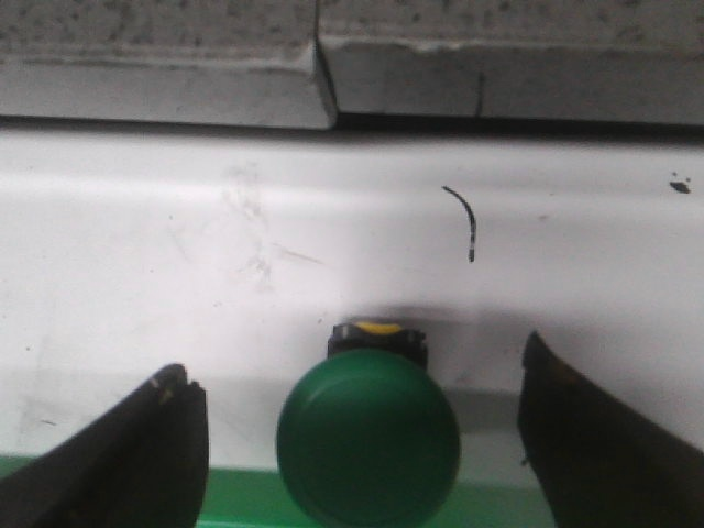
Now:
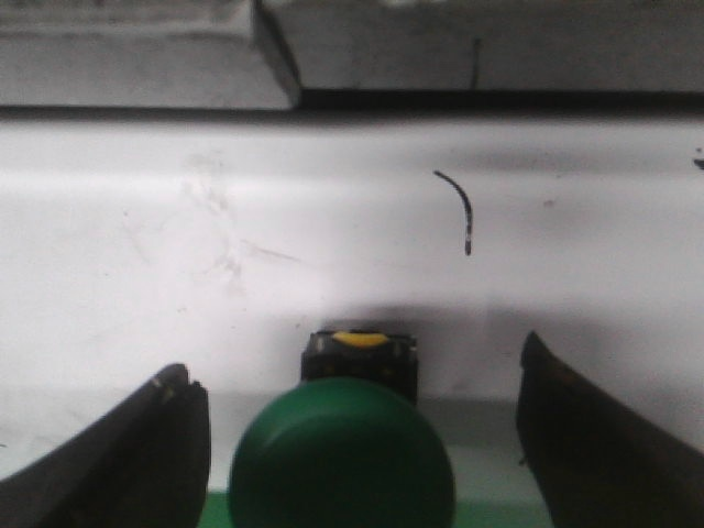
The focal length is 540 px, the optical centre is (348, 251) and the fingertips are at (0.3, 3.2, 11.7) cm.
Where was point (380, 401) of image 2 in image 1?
[399, 369]
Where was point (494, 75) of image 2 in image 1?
[495, 105]
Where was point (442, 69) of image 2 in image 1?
[454, 99]
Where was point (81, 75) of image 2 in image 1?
[167, 97]
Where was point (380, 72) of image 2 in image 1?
[403, 100]
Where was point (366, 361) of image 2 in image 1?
[385, 345]
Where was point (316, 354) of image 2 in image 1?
[341, 339]
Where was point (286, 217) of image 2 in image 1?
[313, 224]
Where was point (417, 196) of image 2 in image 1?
[428, 208]
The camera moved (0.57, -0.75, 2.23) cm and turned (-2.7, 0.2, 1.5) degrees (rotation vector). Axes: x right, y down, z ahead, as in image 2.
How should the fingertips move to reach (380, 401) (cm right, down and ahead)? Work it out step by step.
Same point in image 1: (399, 369)
Lens distortion: small
With the camera's turn undone = (399, 369) rotated by (2.7, -0.2, -1.5) degrees = (399, 341)
Parallax in y = 341 - 401 = -60 px
Pixels from centre = 341 - 251 = 90 px
Depth = (focal length * move down - pixels from centre * move ahead) / parallax = (540 * (-0.75) - 90 * 2.23) / (-60) = (-405 - 200.7) / (-60) = -605.7 / (-60) = 10.1 cm
Right of the camera = (x - centre x) * depth / focal length = (380 - 348) * 10.1 / 540 = 0.6 cm
Down from the camera = (y - centre y) * depth / focal length = (401 - 251) * 10.1 / 540 = 2.8 cm
From the fingertips = (right, down, depth) - fingertips = (0.6, 2.8, 10.1) - (0.3, 3.2, 11.7) = (0.3, -0.4, -1.6) cm
Is that point where the fingertips would close? yes
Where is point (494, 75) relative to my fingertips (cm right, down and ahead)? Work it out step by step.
Same point in image 1: (495, 105)
Lens distortion: small
With the camera's turn undone = (495, 105) rotated by (2.7, -0.2, -1.5) degrees = (491, 74)
Parallax in x = 491 - 494 = -3 px, too small to triangulate
Depth ~ 10.3 cm
Right of the camera = (x - centre x) * depth / focal length = (494 - 348) * 10.3 / 540 = 2.8 cm
Down from the camera = (y - centre y) * depth / focal length = (75 - 251) * 10.3 / 540 = -3.4 cm
From the fingertips = (right, down, depth) - fingertips = (2.8, -3.4, 10.3) - (0.3, 3.2, 11.7) = (2.5, -6.6, -1.4) cm
Is that point where the fingertips would close? no
